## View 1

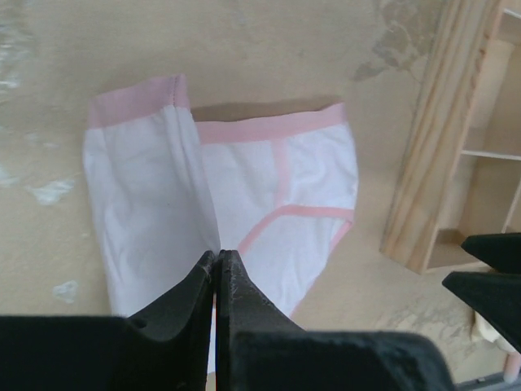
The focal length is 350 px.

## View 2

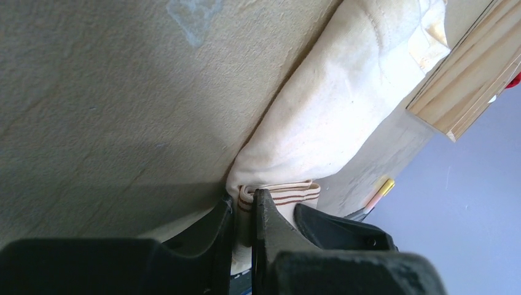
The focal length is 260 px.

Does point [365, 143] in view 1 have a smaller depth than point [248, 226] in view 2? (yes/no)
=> no
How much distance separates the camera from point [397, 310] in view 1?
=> 41.0 cm
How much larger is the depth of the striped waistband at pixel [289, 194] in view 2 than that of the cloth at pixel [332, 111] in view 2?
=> 3.2 cm
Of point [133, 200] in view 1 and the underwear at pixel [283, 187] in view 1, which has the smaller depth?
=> point [133, 200] in view 1
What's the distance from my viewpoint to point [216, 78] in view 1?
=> 23.2 cm
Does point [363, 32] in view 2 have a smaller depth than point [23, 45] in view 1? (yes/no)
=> yes
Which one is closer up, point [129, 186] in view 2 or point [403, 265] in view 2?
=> point [403, 265] in view 2
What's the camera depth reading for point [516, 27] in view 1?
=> 31.6 cm
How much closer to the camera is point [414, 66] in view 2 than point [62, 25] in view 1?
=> 3.1 cm
